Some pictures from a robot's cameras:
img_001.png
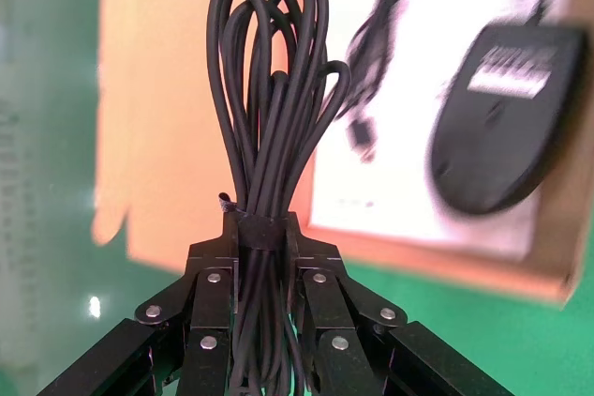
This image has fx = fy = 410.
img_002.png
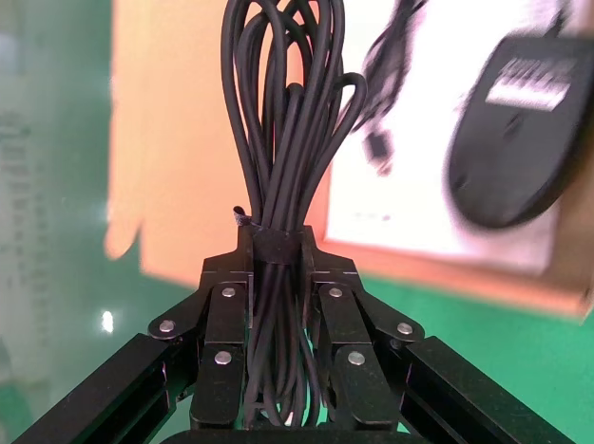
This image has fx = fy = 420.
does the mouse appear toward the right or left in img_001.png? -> right
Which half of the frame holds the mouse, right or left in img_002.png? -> right
